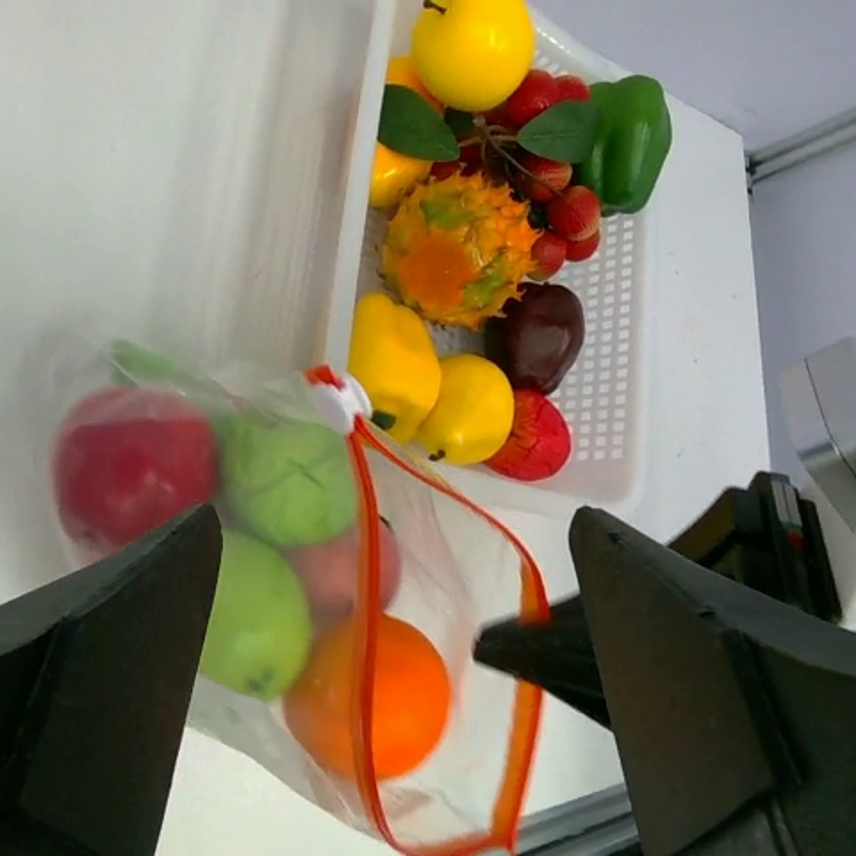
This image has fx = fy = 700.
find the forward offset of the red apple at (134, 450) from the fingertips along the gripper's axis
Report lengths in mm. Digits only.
113
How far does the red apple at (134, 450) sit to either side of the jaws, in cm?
12.2 to the left
